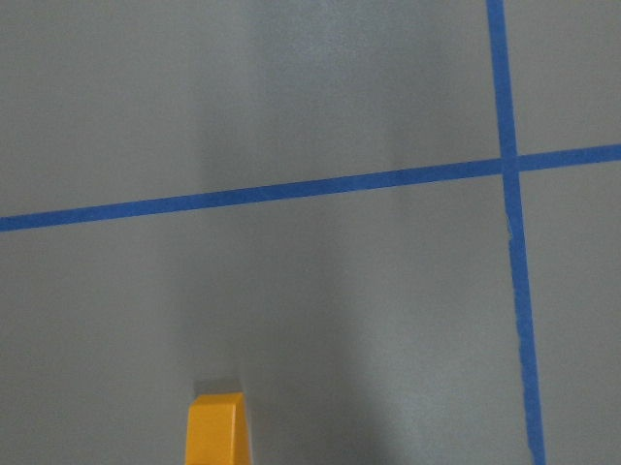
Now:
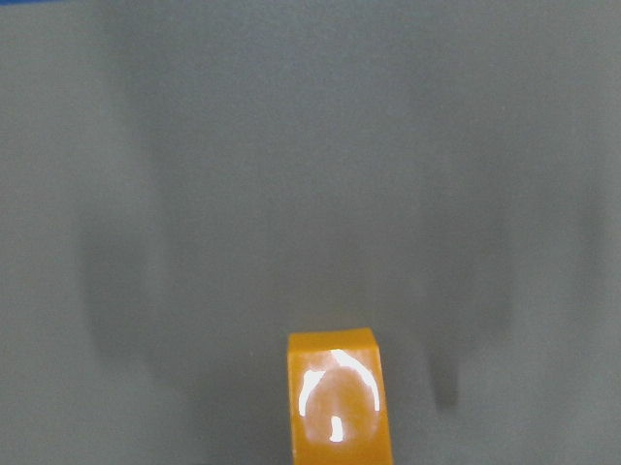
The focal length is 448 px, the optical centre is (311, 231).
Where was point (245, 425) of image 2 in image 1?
[175, 446]
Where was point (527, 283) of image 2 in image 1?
[327, 367]
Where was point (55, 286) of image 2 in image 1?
[78, 367]
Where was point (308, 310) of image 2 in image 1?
[207, 382]
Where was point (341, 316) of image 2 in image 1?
[225, 385]
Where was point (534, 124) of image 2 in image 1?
[322, 280]
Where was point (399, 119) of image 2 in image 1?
[249, 279]
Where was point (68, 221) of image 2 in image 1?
[84, 334]
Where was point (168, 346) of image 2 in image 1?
[134, 400]
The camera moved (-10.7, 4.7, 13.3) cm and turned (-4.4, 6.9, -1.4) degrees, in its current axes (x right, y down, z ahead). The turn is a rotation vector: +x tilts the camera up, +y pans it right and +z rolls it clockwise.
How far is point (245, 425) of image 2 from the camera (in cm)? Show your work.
Match in image 1: (175, 446)
Lens distortion: small
Without the rotation = (175, 446) rotated by (4.4, -6.9, 1.4) degrees = (114, 410)
Shift in x = 114 - 245 = -131 px
Pixels from centre = 114 - 311 = -197 px
Depth = (focal length * move right - pixels from centre * move ahead) / shift = (448 * (-10.7) - (-197) * 13.3) / (-131) = (-4793.6 - (-2620.1)) / (-131) = -2173.5 / (-131) = 16.6 cm
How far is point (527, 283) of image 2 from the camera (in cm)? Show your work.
Match in image 1: (327, 367)
Lens distortion: small
Without the rotation = (327, 367) rotated by (4.4, -6.9, 1.4) degrees = (270, 330)
Shift in x = 270 - 527 = -257 px
Pixels from centre = 270 - 311 = -41 px
Depth = (focal length * move right - pixels from centre * move ahead) / shift = (448 * (-10.7) - (-41) * 13.3) / (-257) = (-4793.6 - (-545.3)) / (-257) = -4248.3 / (-257) = 16.5 cm
